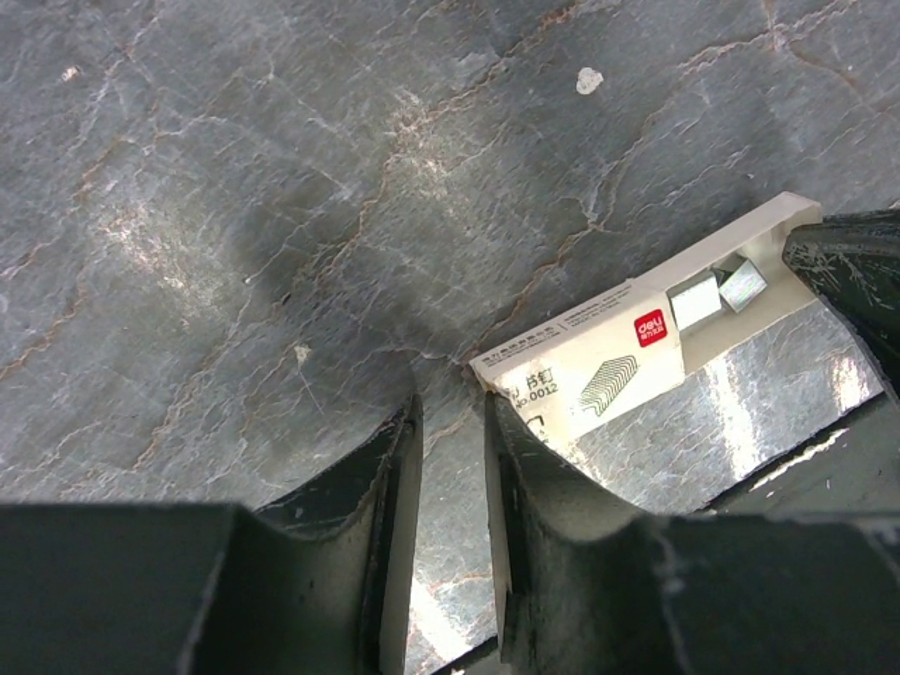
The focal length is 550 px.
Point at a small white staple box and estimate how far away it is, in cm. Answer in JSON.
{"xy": [613, 352], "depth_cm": 14.4}
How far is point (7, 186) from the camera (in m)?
0.110
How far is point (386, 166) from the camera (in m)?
0.129
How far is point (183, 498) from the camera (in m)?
0.142
